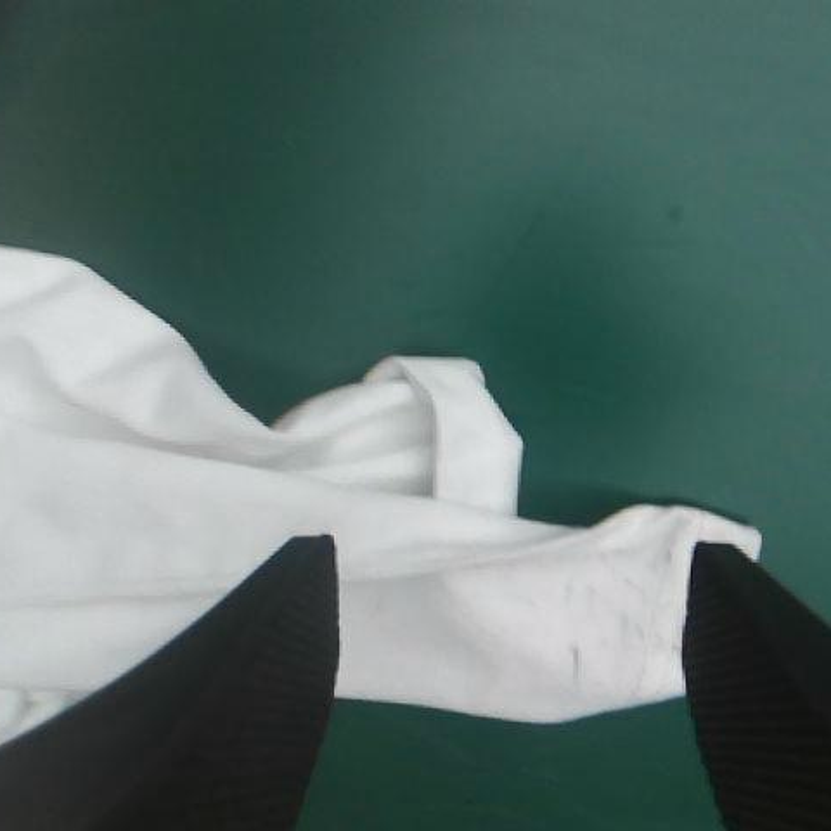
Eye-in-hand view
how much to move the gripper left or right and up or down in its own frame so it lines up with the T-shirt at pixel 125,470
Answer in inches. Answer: The alignment correction needed for the T-shirt at pixel 125,470 in the gripper's frame is 4.1 inches to the left and 1.3 inches down.
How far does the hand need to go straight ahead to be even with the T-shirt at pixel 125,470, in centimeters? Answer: 10.6 centimeters from the fingertips.
